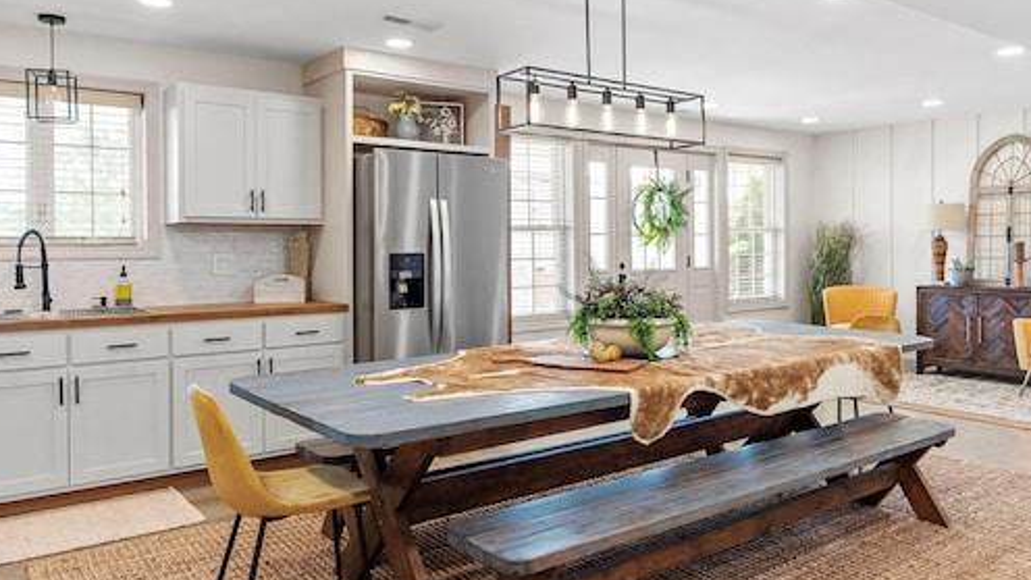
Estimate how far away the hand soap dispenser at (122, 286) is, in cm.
460.9
